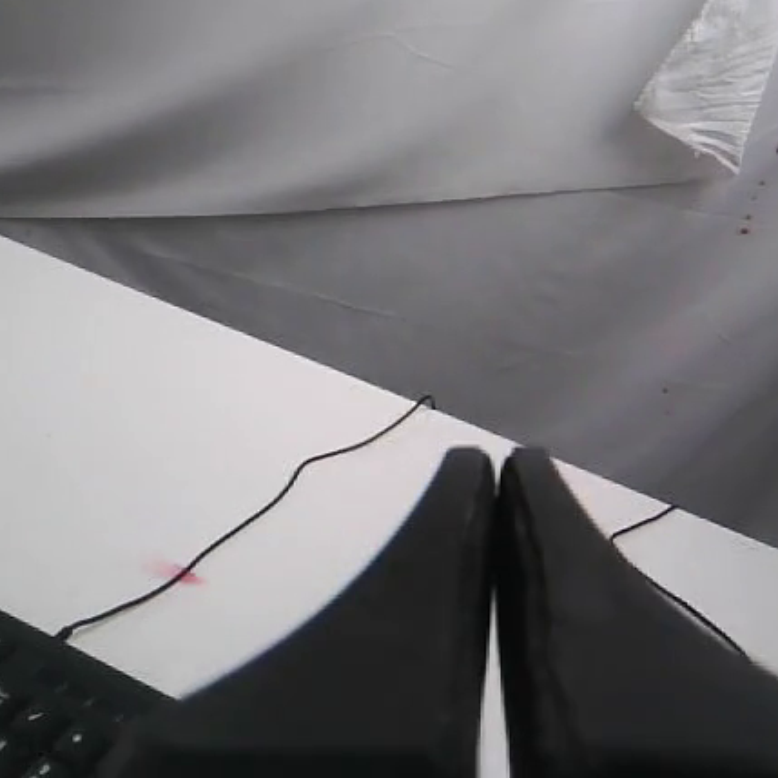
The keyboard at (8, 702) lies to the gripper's left.
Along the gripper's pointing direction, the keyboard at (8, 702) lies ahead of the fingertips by 179 mm.
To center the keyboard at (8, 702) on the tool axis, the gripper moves 186 mm left and 195 mm down.
